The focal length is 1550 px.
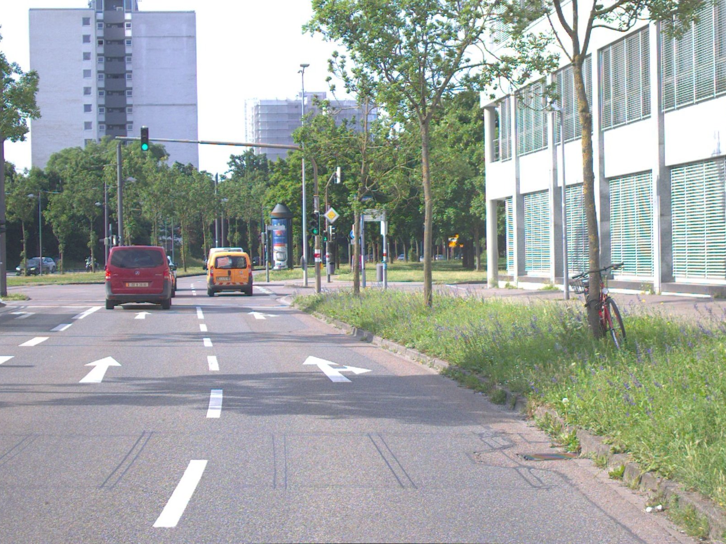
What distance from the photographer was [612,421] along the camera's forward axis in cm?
1249

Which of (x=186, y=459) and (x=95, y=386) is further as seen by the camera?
(x=95, y=386)

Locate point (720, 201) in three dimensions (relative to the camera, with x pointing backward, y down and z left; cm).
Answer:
(-3455, -155, -796)

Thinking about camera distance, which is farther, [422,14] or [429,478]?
[422,14]

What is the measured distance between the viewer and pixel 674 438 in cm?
1103

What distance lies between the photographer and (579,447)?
12.7m

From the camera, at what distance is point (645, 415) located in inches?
491

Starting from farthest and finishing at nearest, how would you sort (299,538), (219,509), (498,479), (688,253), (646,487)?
(688,253) → (498,479) → (646,487) → (219,509) → (299,538)

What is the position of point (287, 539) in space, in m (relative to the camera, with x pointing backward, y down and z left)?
(-8.49, 1.45, 0.41)

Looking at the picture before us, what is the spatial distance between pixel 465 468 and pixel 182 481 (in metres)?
2.16

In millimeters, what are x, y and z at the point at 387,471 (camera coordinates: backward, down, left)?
(-11239, 1435, -176)

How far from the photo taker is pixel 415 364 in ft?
71.6

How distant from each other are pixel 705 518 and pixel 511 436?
196 inches

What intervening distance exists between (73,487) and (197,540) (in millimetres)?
2176

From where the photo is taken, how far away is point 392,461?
11.9 m

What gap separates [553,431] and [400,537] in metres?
5.51

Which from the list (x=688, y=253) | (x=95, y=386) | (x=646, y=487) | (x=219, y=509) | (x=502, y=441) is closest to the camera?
(x=219, y=509)

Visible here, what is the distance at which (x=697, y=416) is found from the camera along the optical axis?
431 inches

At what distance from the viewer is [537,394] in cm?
1563

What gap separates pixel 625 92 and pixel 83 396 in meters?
27.0

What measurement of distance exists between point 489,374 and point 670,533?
10032 millimetres

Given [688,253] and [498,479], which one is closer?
[498,479]

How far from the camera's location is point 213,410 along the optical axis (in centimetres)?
1544
